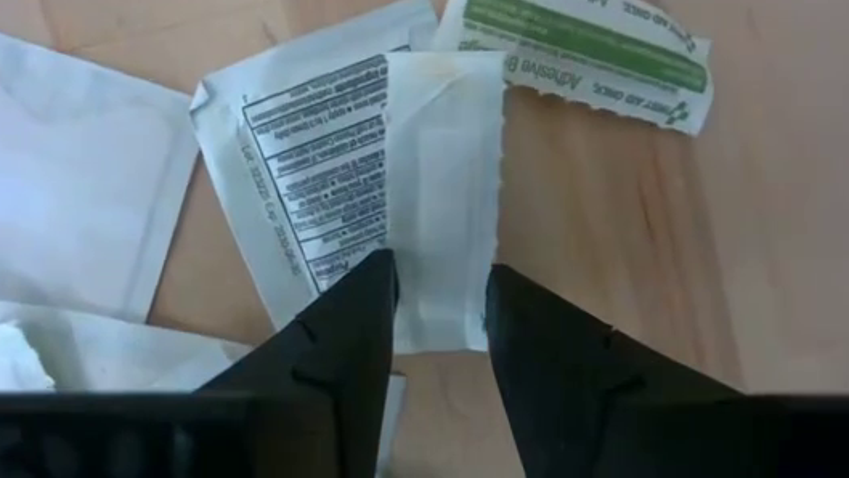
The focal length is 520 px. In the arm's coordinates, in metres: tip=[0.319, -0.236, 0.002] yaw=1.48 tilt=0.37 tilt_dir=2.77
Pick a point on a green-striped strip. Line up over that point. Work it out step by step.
Green-striped strip: at (496, 10)
Where the gripper would land: (433, 284)
Gap right in the image ≈ 0.008 m
Gap up in the image ≈ 0.052 m
Image right, in the arm's axes = (cos(yaw), sin(yaw)) = (cos(1.48), sin(1.48)) = (0.091, 0.996)
Image up, in the arm's axes = (-sin(yaw), cos(yaw)) = (-0.996, 0.091)
Move = gap right * image right + gap up * image up = 0.008 * (0.091, 0.996) + 0.052 * (-0.996, 0.091) = (-0.051, 0.013) m
New position = tip + move = (0.319, -0.236) + (-0.051, 0.013) = (0.268, -0.223) m
Distance to move = sqrt((-0.051)^2 + 0.013^2) = 0.053 m
Lined up already (within 0.02 m)? 0.053 >= 0.02, so no
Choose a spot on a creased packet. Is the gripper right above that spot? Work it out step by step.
Creased packet: at (599, 50)
Where the gripper would land: (433, 284)
Gap right in the image ≈ 0.027 m
Gap up in the image ≈ 0.046 m
Image right, in the arm's axes = (cos(yaw), sin(yaw)) = (cos(1.48), sin(1.48)) = (0.091, 0.996)
Image up, in the arm's axes = (-sin(yaw), cos(yaw)) = (-0.996, 0.091)
Move = gap right * image right + gap up * image up = 0.027 * (0.091, 0.996) + 0.046 * (-0.996, 0.091) = (-0.043, 0.031) m
New position = tip + move = (0.319, -0.236) + (-0.043, 0.031) = (0.276, -0.205) m
Distance to move = sqrt((-0.043)^2 + 0.031^2) = 0.053 m
Lined up (within 0.02 m)? 0.053 >= 0.02, so no
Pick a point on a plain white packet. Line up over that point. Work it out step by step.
Plain white packet: at (442, 143)
Where the gripper would land: (433, 284)
Gap right in the image ≈ -0.002 m
Gap up in the image ≈ 0.028 m
Image right, in the arm's axes = (cos(yaw), sin(yaw)) = (cos(1.48), sin(1.48)) = (0.091, 0.996)
Image up, in the arm's axes = (-sin(yaw), cos(yaw)) = (-0.996, 0.091)
Move = gap right * image right + gap up * image up = -0.002 * (0.091, 0.996) + 0.028 * (-0.996, 0.091) = (-0.028, 0.001) m
New position = tip + move = (0.319, -0.236) + (-0.028, 0.001) = (0.291, -0.235) m
Distance to move = sqrt((-0.028)^2 + 0.001^2) = 0.028 m
Lined up already (within 0.02 m)? 0.028 >= 0.02, so no
